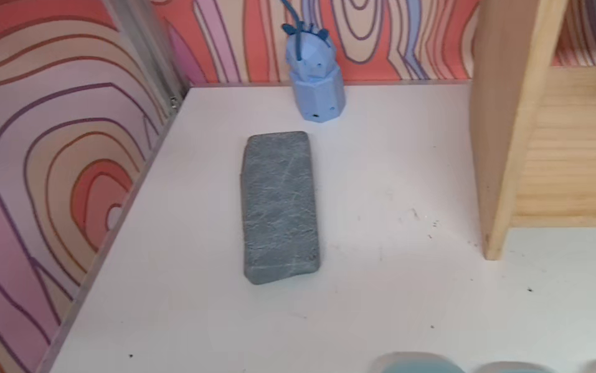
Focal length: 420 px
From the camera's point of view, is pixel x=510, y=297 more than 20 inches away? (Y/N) N
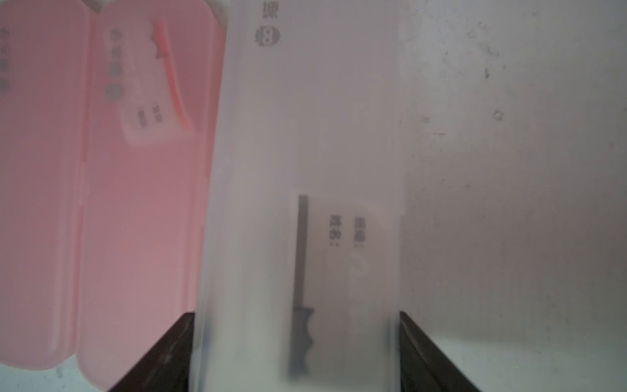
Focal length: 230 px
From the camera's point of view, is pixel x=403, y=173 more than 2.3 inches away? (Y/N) Y
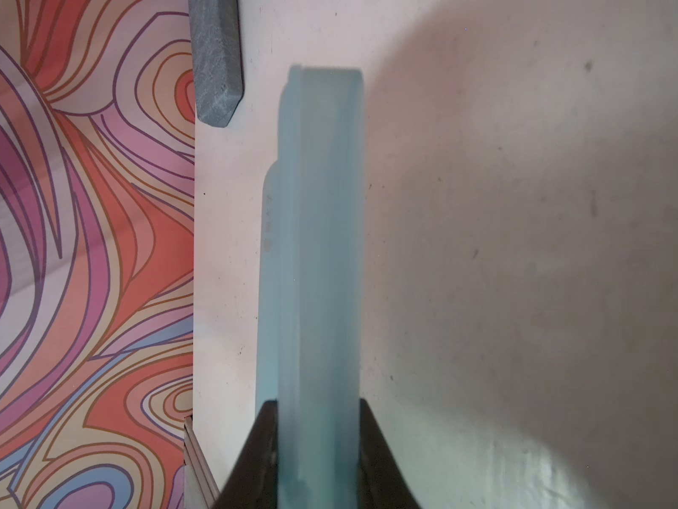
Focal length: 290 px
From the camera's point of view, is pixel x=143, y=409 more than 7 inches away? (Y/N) Y
